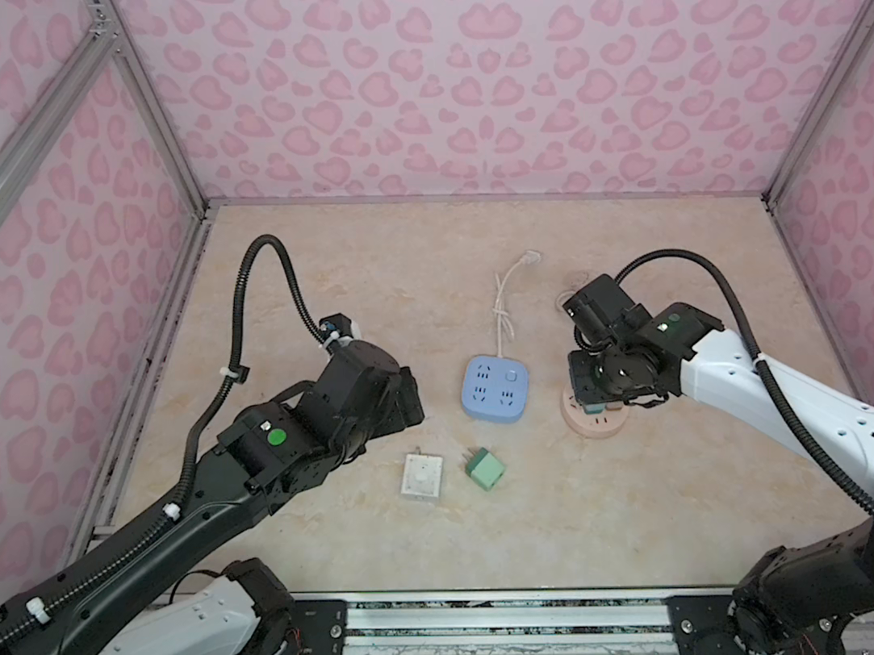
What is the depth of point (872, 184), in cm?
99.9
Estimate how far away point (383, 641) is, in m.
0.752
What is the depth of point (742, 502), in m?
0.848
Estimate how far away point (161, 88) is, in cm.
106.0
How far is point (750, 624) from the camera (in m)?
0.662
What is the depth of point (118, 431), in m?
0.974
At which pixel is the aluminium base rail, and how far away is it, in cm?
(537, 638), 75.9 cm
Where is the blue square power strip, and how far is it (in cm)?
(497, 388), 93.5 cm
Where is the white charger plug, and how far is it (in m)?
(420, 472), 0.853 m
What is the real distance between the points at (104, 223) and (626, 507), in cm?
90.8
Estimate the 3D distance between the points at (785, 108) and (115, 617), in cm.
120.3
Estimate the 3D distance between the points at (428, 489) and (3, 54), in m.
0.787
